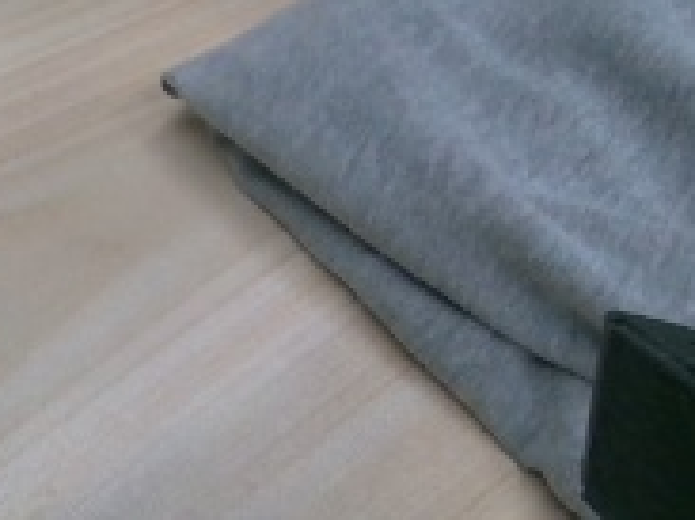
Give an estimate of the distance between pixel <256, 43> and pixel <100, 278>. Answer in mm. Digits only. 57
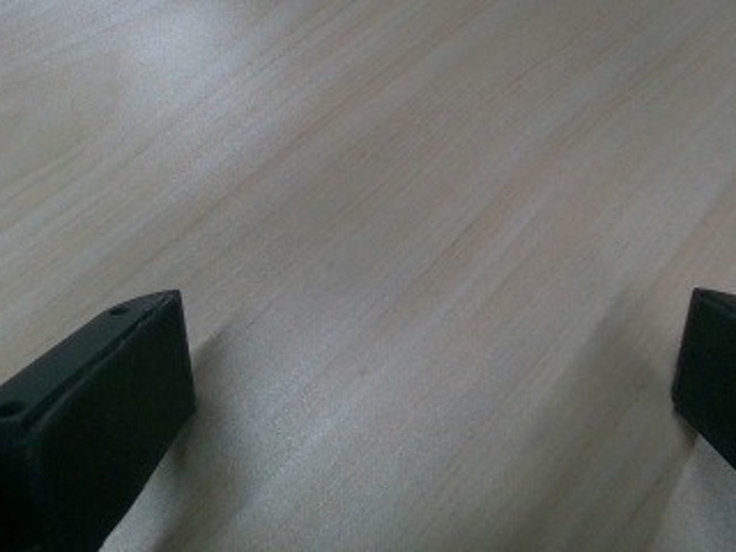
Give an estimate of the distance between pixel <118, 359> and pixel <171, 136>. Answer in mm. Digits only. 78
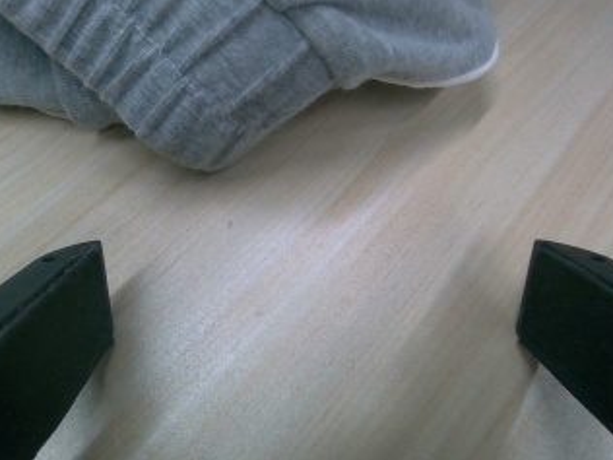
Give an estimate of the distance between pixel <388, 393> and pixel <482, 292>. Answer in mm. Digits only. 34
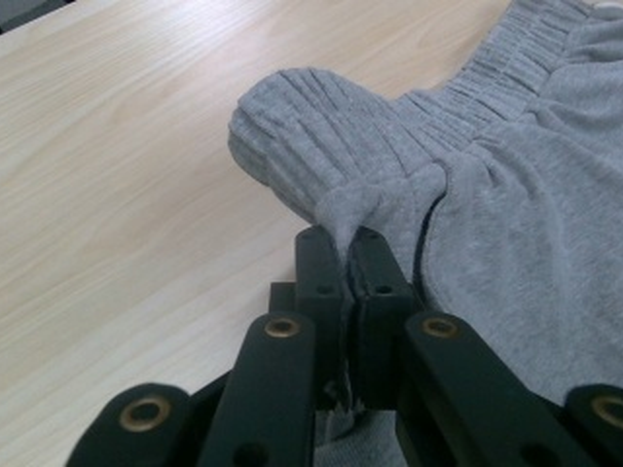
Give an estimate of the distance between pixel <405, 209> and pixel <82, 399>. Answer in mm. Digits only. 166
